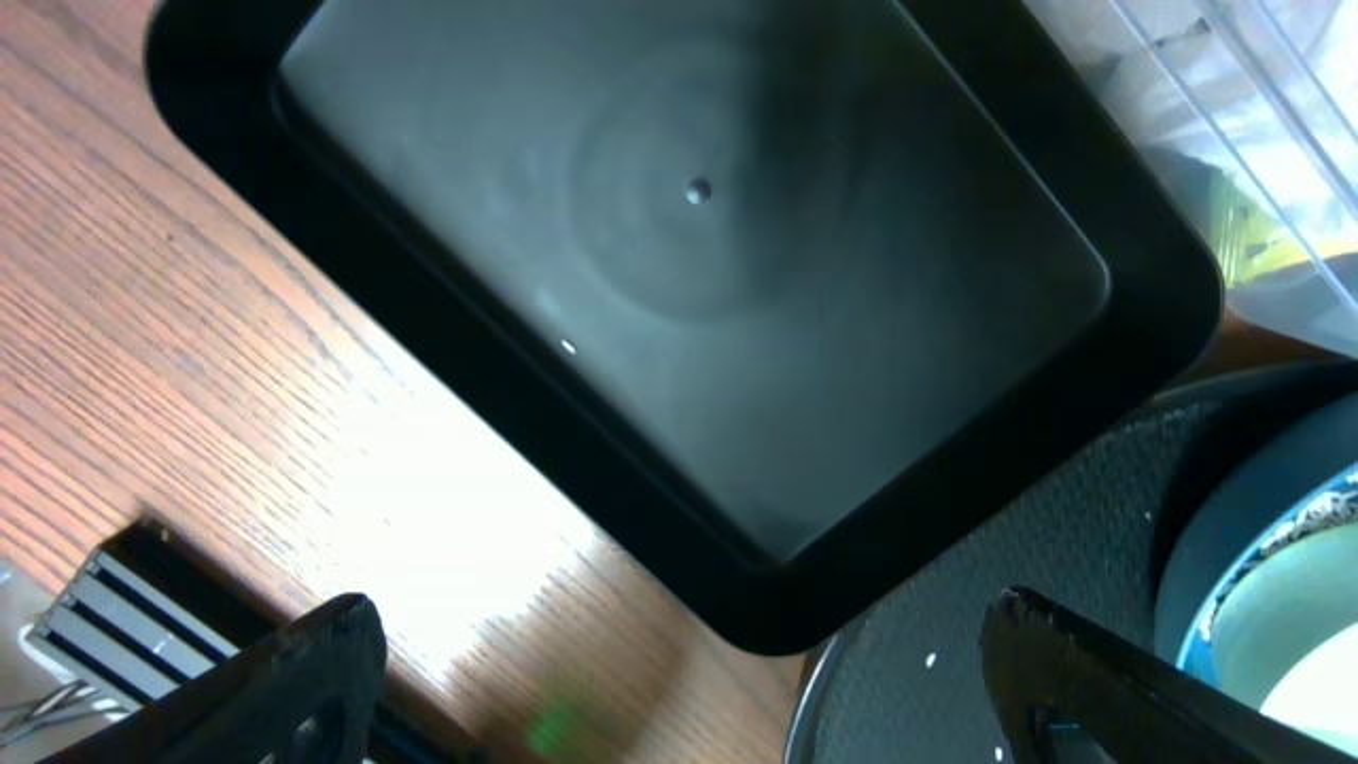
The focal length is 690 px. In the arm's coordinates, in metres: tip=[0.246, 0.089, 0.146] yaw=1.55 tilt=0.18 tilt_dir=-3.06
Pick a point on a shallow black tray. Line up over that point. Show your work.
Shallow black tray: pixel (841, 276)
Where the gripper would land: (689, 357)
Gap right in the image ≈ 0.051 m
Gap up in the image ≈ 0.029 m
Image right, in the arm's axes = (cos(yaw), sin(yaw)) = (cos(1.55), sin(1.55)) = (0.021, 1.000)
Image up, in the arm's axes = (-sin(yaw), cos(yaw)) = (-1.000, 0.021)
Move = gap right * image right + gap up * image up = 0.051 * (0.021, 1.000) + 0.029 * (-1.000, 0.021) = (-0.028, 0.052) m
Target = tip + move = (0.246, 0.089) + (-0.028, 0.052) = (0.218, 0.141) m
Distance to move = sqrt((-0.028)^2 + 0.052^2) = 0.059 m
Lined up to begin with (within 0.02 m)? 0.059 >= 0.02, so no
